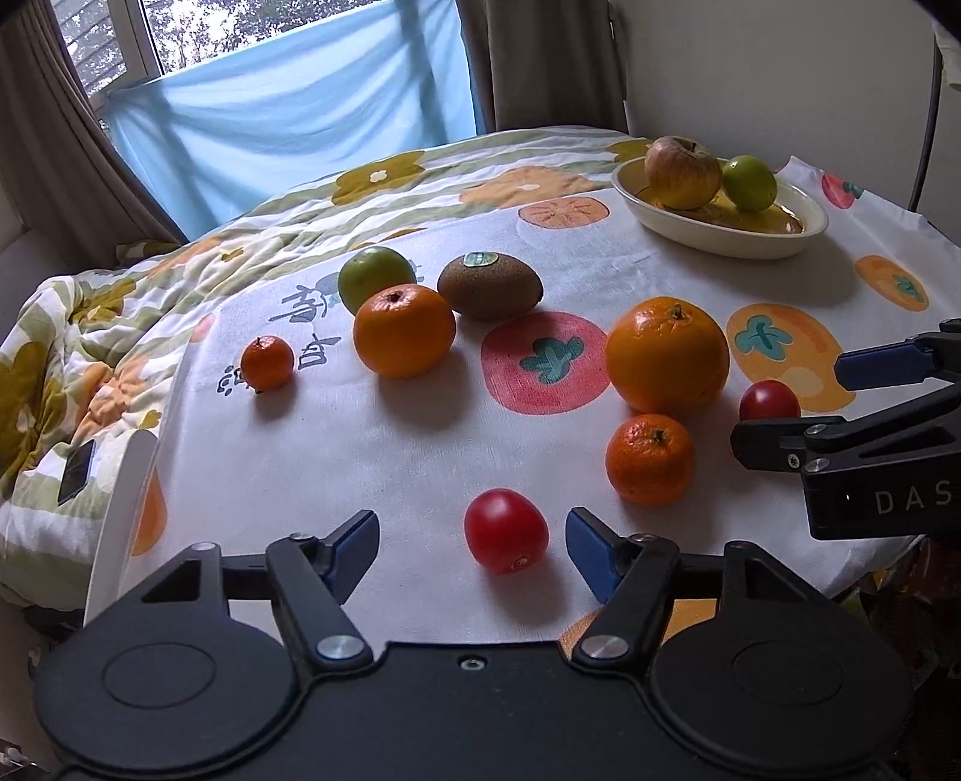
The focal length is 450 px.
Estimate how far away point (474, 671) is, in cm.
5.7
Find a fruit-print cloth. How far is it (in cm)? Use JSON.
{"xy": [522, 410], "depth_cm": 22.5}
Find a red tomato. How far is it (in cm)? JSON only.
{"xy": [505, 530], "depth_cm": 16.0}
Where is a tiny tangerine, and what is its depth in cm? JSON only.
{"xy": [268, 356], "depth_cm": 26.0}
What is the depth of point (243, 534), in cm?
20.0
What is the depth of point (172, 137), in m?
1.09
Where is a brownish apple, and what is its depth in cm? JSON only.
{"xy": [682, 172], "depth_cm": 29.8}
